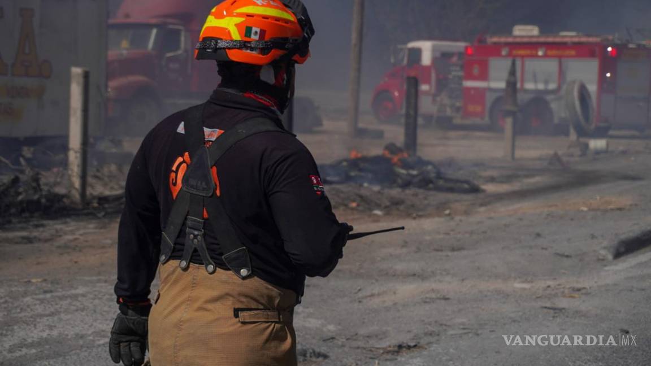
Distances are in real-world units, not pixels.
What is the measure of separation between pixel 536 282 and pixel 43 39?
9.48 meters

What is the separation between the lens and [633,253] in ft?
23.2

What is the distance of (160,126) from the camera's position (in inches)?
99.9

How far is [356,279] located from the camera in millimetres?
6508

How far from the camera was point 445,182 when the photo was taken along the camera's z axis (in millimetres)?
11648

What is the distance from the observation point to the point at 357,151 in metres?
17.7

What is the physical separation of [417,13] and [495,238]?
3183 centimetres

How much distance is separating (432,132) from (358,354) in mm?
19557

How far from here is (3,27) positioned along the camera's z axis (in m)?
11.8

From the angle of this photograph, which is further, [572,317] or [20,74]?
[20,74]

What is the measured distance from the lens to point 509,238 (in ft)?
26.0

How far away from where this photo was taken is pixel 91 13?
1366 centimetres

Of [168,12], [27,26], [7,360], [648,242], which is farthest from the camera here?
[168,12]

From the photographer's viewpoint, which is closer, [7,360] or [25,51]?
[7,360]

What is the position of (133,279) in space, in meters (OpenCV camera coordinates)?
(-0.65, 0.33, 2.64)

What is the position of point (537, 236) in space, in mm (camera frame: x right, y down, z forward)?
(2144, 541, 7934)

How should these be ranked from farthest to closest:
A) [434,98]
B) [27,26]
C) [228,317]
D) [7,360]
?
[434,98] > [27,26] > [7,360] > [228,317]

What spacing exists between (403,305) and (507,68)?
18.5 m

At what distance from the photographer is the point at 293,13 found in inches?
98.8

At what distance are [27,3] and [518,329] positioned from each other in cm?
1010

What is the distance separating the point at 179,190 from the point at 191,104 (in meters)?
15.9

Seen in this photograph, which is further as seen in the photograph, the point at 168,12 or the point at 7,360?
the point at 168,12

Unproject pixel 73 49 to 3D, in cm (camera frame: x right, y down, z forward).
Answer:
(-428, -226, 1329)
